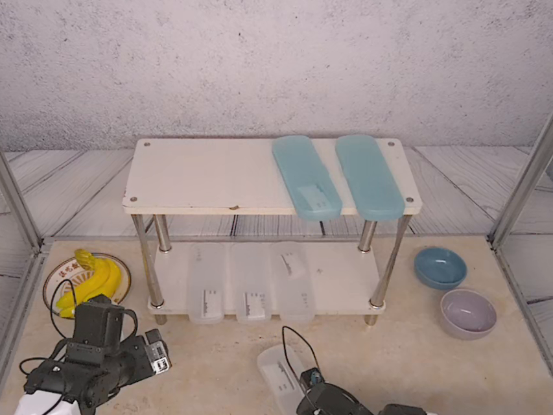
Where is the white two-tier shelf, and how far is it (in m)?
(235, 177), 0.860 m
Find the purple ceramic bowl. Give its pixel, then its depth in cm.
(468, 314), 105.0 cm
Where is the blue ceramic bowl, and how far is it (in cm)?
(439, 267), 114.8 cm
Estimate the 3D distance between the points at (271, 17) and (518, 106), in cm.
54.4
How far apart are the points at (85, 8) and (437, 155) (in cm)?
78.0
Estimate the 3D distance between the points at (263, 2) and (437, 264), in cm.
68.6
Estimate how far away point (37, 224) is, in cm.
123.9
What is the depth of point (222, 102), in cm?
100.2
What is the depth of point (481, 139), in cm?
106.7
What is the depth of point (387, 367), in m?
1.00
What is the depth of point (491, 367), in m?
1.00
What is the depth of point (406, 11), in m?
0.87
